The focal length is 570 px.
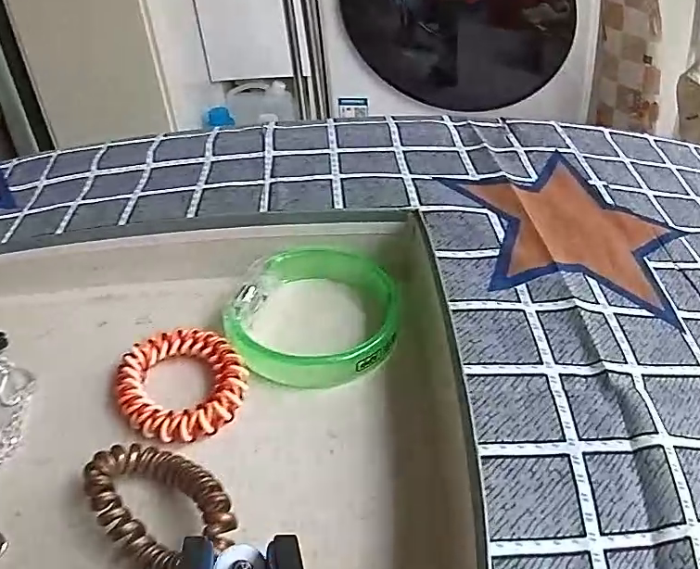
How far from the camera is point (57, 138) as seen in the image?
1.025 metres

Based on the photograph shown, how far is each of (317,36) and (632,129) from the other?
0.782 m

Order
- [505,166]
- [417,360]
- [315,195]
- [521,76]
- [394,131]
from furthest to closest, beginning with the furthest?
[521,76]
[394,131]
[505,166]
[315,195]
[417,360]

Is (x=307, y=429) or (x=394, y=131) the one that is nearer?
(x=307, y=429)

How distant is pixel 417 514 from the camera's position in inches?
7.12

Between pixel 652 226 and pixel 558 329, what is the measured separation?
0.429 ft

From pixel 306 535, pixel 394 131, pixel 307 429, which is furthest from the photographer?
pixel 394 131

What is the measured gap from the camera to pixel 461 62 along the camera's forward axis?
3.838 ft

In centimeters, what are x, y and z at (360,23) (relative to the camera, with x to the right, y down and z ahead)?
(4.5, -55.9, 113.1)

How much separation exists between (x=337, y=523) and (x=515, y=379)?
0.323ft

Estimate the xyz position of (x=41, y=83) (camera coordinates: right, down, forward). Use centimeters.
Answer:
(-56.1, -42.0, 94.4)

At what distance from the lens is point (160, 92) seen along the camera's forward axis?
969 mm

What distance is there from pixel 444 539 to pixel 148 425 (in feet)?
0.376

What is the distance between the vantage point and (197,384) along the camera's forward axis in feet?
0.735

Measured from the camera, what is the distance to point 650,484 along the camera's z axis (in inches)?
7.45

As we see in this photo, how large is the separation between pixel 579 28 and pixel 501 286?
1.105 metres

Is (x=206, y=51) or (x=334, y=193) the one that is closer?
(x=334, y=193)

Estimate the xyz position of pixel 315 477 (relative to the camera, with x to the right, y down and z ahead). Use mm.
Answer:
(-11, 67, 192)

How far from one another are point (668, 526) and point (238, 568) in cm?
16.1

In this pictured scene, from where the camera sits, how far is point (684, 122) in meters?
0.890

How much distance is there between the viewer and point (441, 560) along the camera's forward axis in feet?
0.537

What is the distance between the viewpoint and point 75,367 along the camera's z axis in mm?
232

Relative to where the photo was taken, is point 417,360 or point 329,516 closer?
point 329,516
